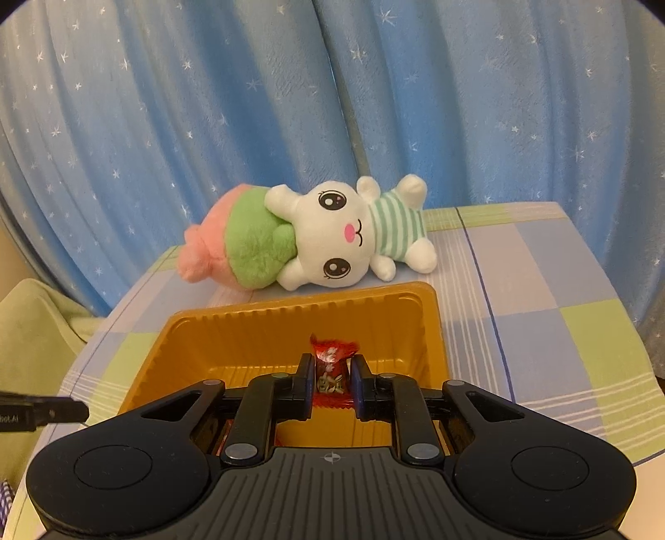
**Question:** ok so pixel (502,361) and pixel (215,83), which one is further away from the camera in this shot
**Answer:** Pixel (215,83) is the farther one.

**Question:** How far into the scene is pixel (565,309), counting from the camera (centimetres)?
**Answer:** That's 25.0 centimetres.

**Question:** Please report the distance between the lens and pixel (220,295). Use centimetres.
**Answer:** Roughly 44.2 centimetres.

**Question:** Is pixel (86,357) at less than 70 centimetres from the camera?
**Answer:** yes

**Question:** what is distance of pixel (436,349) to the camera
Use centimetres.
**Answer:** It's roughly 19.4 centimetres from the lens.

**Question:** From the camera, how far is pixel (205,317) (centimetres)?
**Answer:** It's roughly 29.9 centimetres from the lens.

